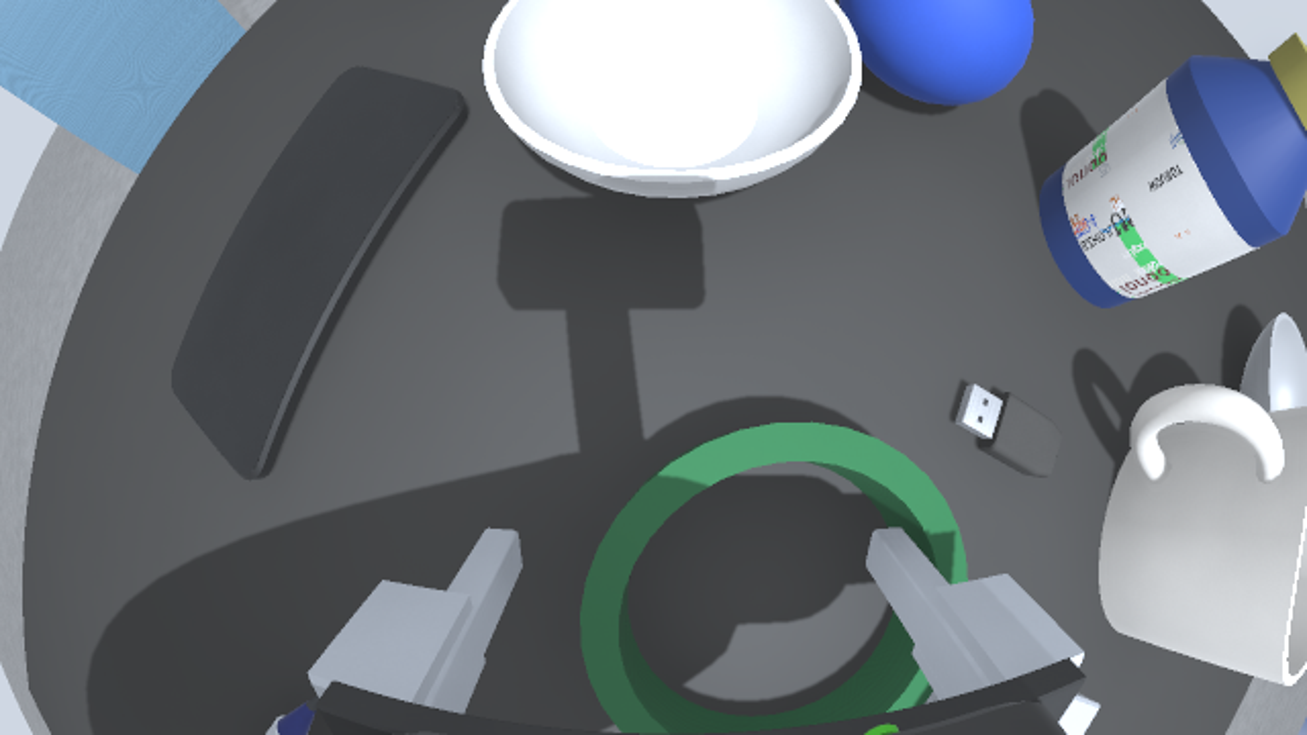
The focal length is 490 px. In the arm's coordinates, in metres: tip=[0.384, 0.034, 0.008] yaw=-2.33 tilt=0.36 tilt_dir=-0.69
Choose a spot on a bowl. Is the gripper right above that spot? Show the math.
Bowl: pixel (672, 88)
Going straight down, the gripper lands at: (696, 542)
Gap right in the picture: about -0.007 m
Gap up in the picture: about 0.135 m
Picture right, in the arm's axes = (cos(yaw), sin(yaw)) = (cos(-2.33), sin(-2.33)) = (-0.688, -0.725)
Picture up, in the arm's axes = (-sin(yaw), cos(yaw)) = (0.725, -0.688)
Move = gap right * picture right + gap up * picture up = -0.007 * (-0.688, -0.725) + 0.135 * (0.725, -0.688) = (0.103, -0.088) m
Goal = tip + move = (0.384, 0.034) + (0.103, -0.088) = (0.487, -0.054) m
Distance to move = sqrt(0.103^2 + (-0.088)^2) = 0.135 m
Lined up (within 0.02 m)? 0.135 >= 0.02, so no
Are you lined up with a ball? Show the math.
Ball: pixel (942, 45)
Going straight down, the gripper lands at: (696, 542)
Gap right in the picture: about 0.068 m
Gap up in the picture: about 0.130 m
Picture right, in the arm's axes = (cos(yaw), sin(yaw)) = (cos(-2.33), sin(-2.33)) = (-0.688, -0.725)
Picture up, in the arm's axes = (-sin(yaw), cos(yaw)) = (0.725, -0.688)
Move = gap right * picture right + gap up * picture up = 0.068 * (-0.688, -0.725) + 0.130 * (0.725, -0.688) = (0.047, -0.139) m
Goal = tip + move = (0.384, 0.034) + (0.047, -0.139) = (0.431, -0.105) m
Distance to move = sqrt(0.047^2 + (-0.139)^2) = 0.147 m
Lined up (within 0.02 m)? 0.147 >= 0.02, so no
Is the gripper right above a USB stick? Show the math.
USB stick: pixel (1011, 431)
Going straight down, the gripper lands at: (696, 542)
Gap right in the picture: about 0.091 m
Gap up in the picture: about 0.027 m
Picture right, in the arm's axes = (cos(yaw), sin(yaw)) = (cos(-2.33), sin(-2.33)) = (-0.688, -0.725)
Picture up, in the arm's axes = (-sin(yaw), cos(yaw)) = (0.725, -0.688)
Move = gap right * picture right + gap up * picture up = 0.091 * (-0.688, -0.725) + 0.027 * (0.725, -0.688) = (-0.043, -0.085) m
Goal = tip + move = (0.384, 0.034) + (-0.043, -0.085) = (0.341, -0.051) m
Distance to move = sqrt((-0.043)^2 + (-0.085)^2) = 0.095 m
Lined up (within 0.02 m)? 0.095 >= 0.02, so no
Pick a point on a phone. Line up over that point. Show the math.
Phone: pixel (305, 256)
Going straight down, the gripper lands at: (696, 542)
Gap right in the picture: about -0.127 m
Gap up in the picture: about 0.080 m
Picture right, in the arm's axes = (cos(yaw), sin(yaw)) = (cos(-2.33), sin(-2.33)) = (-0.688, -0.725)
Picture up, in the arm's axes = (-sin(yaw), cos(yaw)) = (0.725, -0.688)
Move = gap right * picture right + gap up * picture up = -0.127 * (-0.688, -0.725) + 0.080 * (0.725, -0.688) = (0.145, 0.037) m
Goal = tip + move = (0.384, 0.034) + (0.145, 0.037) = (0.529, 0.071) m
Distance to move = sqrt(0.145^2 + 0.037^2) = 0.150 m
Lined up before moving (within 0.02 m)? 0.150 >= 0.02, so no
